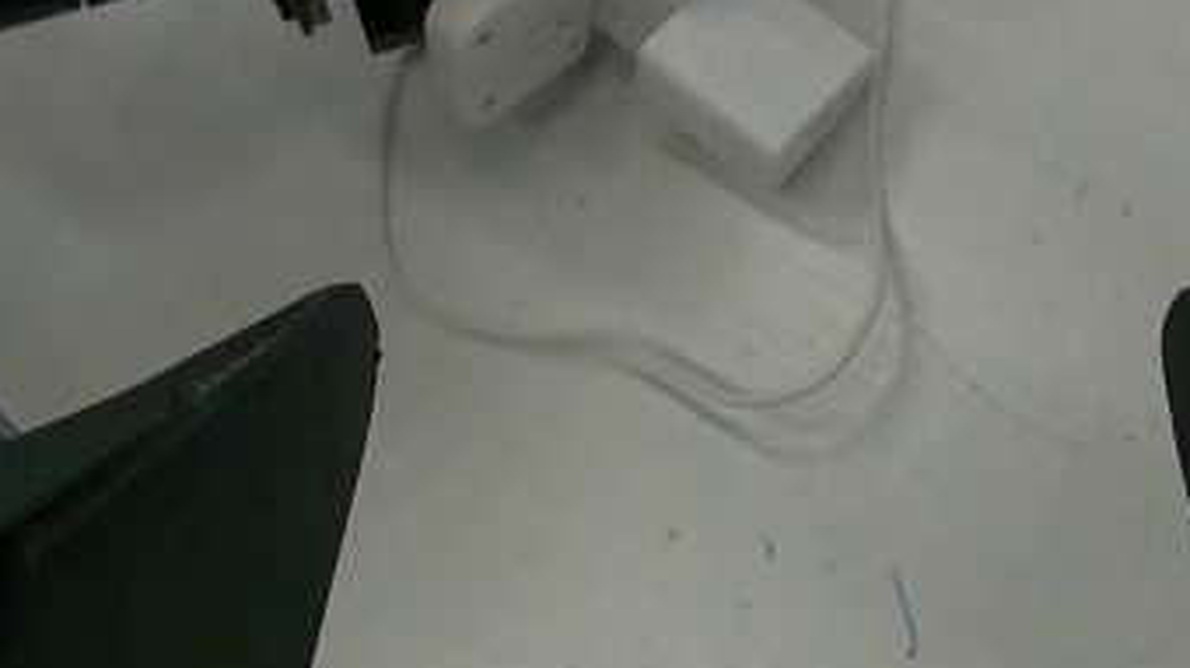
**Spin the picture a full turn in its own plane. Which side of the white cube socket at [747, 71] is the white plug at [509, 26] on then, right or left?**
left

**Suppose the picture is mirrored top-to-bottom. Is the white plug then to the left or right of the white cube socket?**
left

